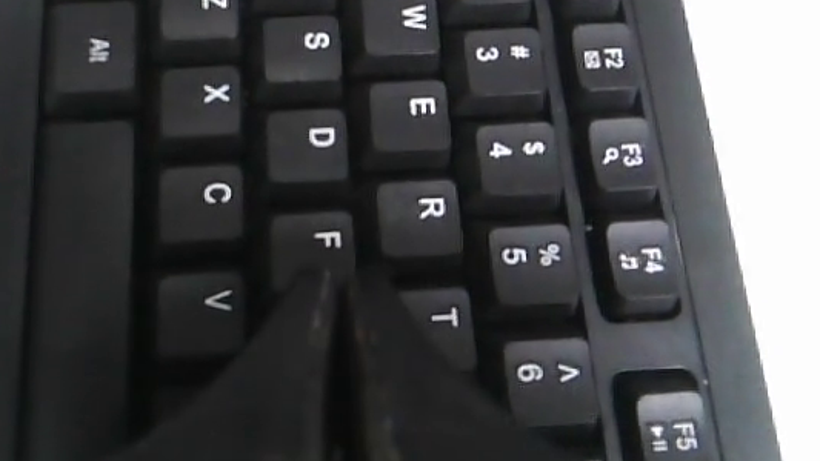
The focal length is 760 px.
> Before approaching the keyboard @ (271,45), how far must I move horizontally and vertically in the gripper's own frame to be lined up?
left by 1.2 centimetres / up by 4.2 centimetres
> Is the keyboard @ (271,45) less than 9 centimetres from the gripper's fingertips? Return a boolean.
true
